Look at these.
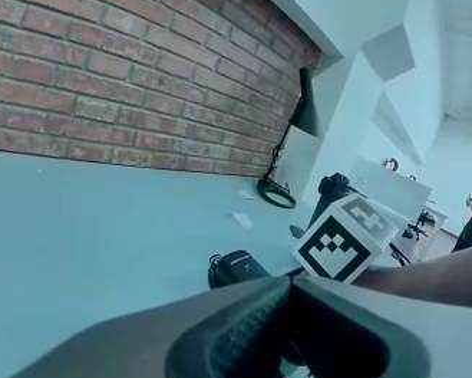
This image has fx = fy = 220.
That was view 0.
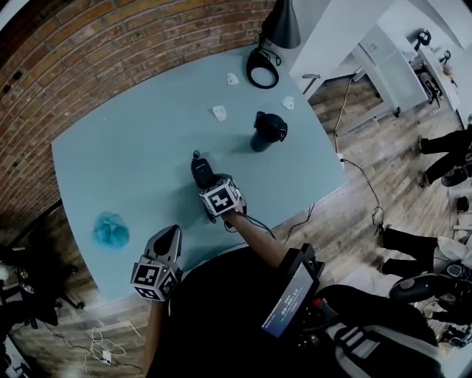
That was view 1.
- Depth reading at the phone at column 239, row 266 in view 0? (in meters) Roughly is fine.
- approximately 0.32m
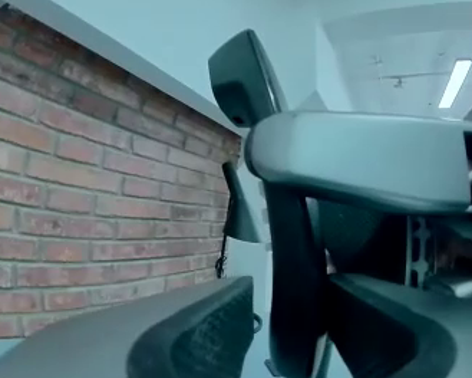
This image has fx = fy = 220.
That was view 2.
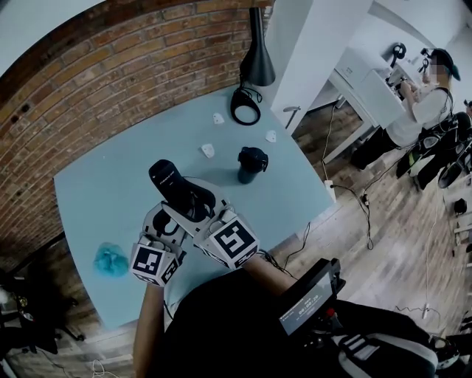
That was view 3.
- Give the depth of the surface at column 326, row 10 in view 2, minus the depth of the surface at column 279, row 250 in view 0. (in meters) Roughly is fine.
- 0.42m
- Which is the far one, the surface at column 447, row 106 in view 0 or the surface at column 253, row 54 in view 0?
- the surface at column 447, row 106 in view 0
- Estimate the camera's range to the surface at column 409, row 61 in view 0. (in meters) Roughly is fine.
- approximately 0.76m
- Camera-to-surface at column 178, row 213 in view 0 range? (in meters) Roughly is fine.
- approximately 0.52m
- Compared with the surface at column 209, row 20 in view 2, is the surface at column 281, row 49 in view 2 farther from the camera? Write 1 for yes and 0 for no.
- 1
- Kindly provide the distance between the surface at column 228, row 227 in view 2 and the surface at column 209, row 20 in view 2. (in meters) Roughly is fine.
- approximately 0.66m
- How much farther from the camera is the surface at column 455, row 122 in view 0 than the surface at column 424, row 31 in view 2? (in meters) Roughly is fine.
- 2.83m
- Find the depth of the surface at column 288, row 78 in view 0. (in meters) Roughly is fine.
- approximately 0.84m
